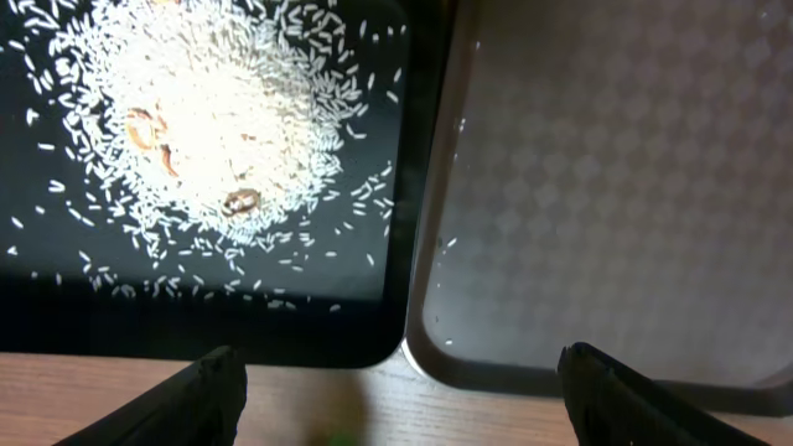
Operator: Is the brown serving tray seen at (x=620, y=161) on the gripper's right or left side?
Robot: right
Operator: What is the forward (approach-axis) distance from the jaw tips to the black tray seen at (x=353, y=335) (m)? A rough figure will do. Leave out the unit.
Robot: 0.11
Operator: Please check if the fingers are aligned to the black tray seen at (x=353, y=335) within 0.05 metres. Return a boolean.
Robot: false
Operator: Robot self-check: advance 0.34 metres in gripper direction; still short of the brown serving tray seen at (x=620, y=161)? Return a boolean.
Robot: false
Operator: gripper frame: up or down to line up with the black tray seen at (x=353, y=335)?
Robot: down
